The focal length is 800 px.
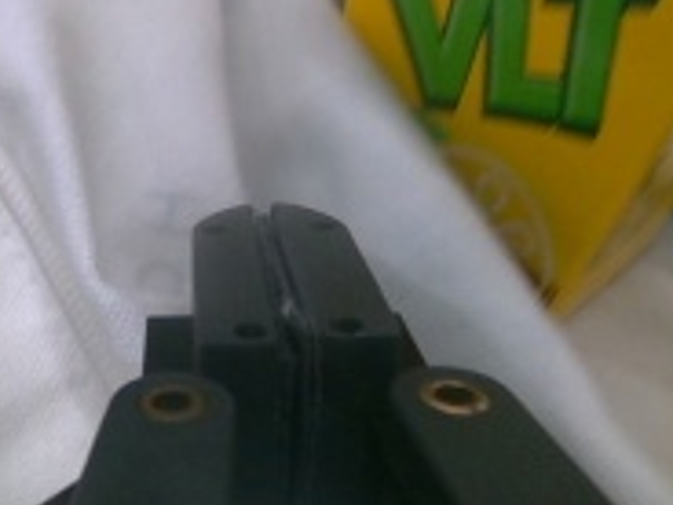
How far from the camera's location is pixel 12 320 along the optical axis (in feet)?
0.41

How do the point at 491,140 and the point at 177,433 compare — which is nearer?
the point at 177,433

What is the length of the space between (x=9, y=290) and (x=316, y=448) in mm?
73

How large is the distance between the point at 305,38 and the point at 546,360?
0.280 ft

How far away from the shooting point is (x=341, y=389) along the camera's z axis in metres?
0.08

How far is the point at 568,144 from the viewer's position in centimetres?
13.8

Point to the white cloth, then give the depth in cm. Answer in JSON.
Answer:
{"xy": [23, 155], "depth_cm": 15.1}

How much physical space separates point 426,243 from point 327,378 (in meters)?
0.04

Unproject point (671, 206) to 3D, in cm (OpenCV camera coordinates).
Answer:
(6.6, -0.9, 17.4)

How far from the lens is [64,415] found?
0.11 m

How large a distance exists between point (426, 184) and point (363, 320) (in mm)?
42

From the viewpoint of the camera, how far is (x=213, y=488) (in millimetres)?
60

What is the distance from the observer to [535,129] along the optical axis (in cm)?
14.2

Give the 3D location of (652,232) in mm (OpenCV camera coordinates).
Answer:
(64, -4, 178)

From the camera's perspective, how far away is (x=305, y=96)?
14.7cm

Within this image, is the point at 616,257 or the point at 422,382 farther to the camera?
the point at 616,257

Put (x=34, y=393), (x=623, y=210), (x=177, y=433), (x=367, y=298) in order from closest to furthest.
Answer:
(x=177, y=433)
(x=367, y=298)
(x=34, y=393)
(x=623, y=210)

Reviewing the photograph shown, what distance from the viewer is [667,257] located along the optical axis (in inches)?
7.42
